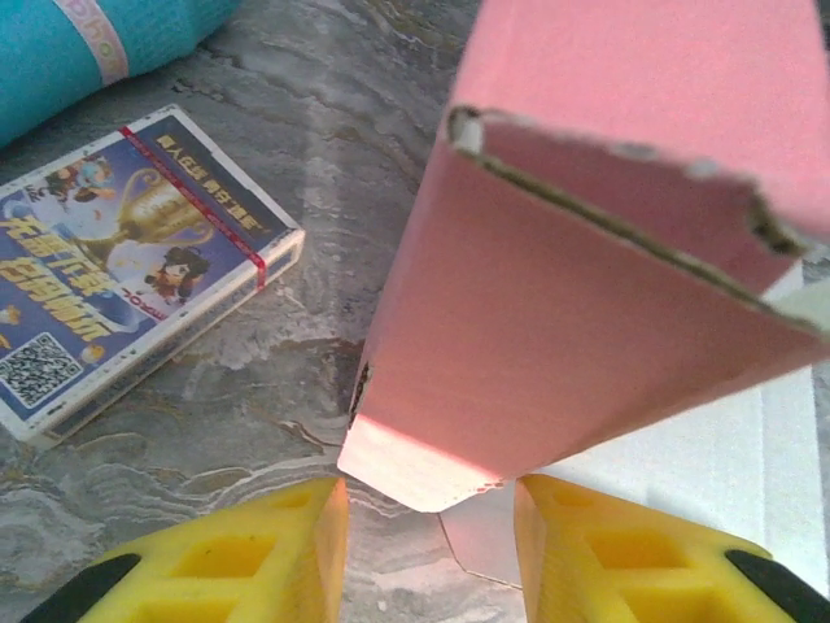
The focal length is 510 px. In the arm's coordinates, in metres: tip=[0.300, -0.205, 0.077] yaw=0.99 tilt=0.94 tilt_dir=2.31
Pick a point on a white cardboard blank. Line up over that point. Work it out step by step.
White cardboard blank: at (730, 466)
Where the gripper would land: (359, 524)
Error right in the image: about 0.144 m
Error up in the image: about 0.024 m
Image right, in the arm's axes = (cos(yaw), sin(yaw)) = (cos(0.99), sin(0.99)) = (0.549, 0.836)
Image up, in the arm's axes = (-sin(yaw), cos(yaw)) = (-0.836, 0.549)
Move = error right * image right + error up * image up = 0.144 * (0.549, 0.836) + 0.024 * (-0.836, 0.549) = (0.059, 0.134) m
Goal = tip + move = (0.300, -0.205) + (0.059, 0.134) = (0.359, -0.071) m
Length of the move = sqrt(0.059^2 + 0.134^2) = 0.146 m
Lined up to begin with (within 0.02 m)? 0.146 >= 0.02, so no
